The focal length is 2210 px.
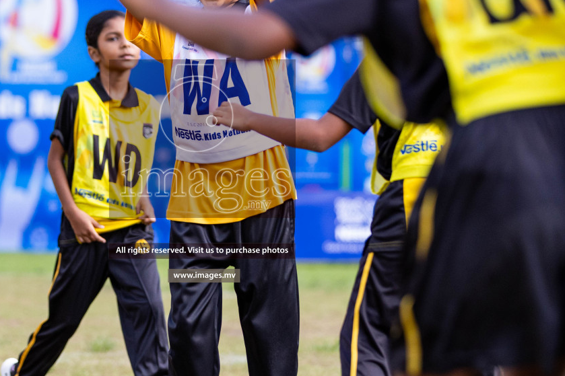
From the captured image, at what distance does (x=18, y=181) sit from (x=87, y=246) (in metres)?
19.0

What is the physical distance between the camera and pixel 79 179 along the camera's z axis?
12.7 meters

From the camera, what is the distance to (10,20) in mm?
31035

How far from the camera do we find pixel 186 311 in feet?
29.0

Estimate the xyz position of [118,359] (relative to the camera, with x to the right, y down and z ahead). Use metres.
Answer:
(-1.17, 1.23, 15.77)

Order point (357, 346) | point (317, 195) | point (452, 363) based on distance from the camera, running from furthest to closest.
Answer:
point (317, 195)
point (357, 346)
point (452, 363)

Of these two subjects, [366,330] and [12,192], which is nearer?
[366,330]

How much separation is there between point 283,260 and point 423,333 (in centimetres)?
426

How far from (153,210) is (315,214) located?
1580 centimetres

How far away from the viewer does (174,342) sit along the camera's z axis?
8.92 metres

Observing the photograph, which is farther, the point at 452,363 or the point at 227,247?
the point at 227,247

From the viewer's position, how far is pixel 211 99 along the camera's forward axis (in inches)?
372

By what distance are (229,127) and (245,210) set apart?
436mm

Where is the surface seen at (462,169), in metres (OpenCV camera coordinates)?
(0.38, -0.04, 4.70)

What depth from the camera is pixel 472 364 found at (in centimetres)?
467

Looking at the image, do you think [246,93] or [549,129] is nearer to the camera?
[549,129]

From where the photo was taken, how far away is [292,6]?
486cm

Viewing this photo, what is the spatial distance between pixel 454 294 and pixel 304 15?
2.32 feet

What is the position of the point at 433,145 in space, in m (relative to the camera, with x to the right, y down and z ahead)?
(0.56, -0.16, 8.29)

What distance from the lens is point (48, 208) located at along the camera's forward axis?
30577mm

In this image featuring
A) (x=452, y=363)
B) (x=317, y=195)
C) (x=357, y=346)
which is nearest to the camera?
(x=452, y=363)

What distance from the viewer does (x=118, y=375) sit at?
14.5m

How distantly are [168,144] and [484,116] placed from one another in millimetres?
8094
